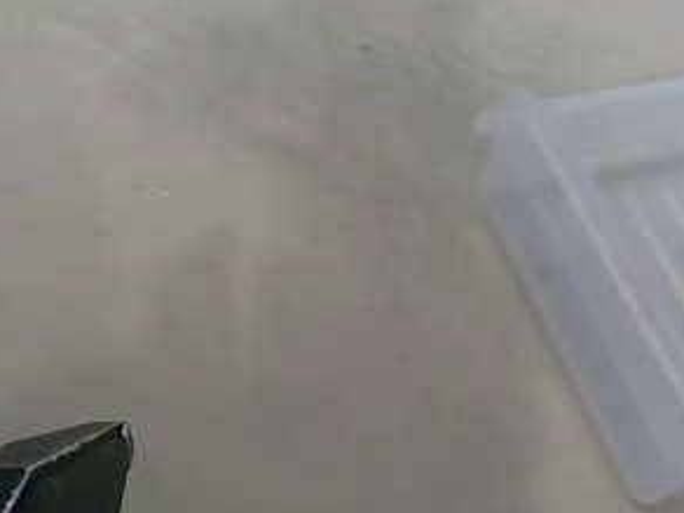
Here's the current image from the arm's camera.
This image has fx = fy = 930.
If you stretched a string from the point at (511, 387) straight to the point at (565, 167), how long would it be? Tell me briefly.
Straight line: 76 mm.
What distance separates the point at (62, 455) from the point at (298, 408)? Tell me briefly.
About 137 mm apart.
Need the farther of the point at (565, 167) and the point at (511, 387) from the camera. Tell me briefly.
The point at (565, 167) is further away.
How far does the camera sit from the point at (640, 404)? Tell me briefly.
That's 233 mm.
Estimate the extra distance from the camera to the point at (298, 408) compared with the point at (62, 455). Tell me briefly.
135 mm more distance.
